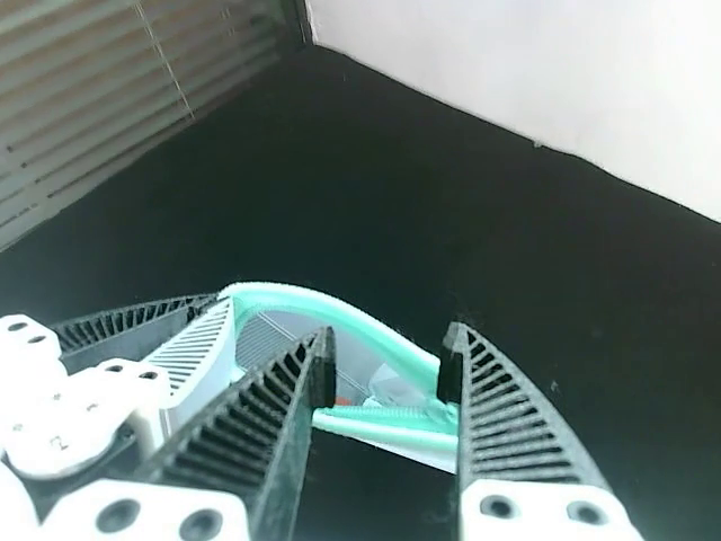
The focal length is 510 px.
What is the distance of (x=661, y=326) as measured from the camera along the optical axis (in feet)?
1.351

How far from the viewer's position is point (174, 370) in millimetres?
166

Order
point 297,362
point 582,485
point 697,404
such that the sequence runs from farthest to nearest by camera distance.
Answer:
point 697,404, point 297,362, point 582,485

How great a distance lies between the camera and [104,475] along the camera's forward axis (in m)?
0.135

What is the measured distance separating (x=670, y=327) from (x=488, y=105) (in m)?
0.310

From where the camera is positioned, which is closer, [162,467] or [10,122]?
[162,467]

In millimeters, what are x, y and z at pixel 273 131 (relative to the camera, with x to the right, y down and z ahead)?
(-122, -169, 617)

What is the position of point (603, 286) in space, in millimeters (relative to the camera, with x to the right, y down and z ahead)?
(197, 14, 437)

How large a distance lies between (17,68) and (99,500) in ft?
1.809

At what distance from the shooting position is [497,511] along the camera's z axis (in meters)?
0.078

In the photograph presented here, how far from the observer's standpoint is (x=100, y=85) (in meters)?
0.545

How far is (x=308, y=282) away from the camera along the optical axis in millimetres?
474

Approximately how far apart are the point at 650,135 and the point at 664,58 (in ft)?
0.250

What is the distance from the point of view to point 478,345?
13.1 centimetres

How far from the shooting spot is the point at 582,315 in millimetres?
424

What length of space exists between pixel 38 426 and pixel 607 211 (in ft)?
1.577

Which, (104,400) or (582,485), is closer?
(582,485)

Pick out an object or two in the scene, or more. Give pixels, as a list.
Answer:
- pouch [338,327]
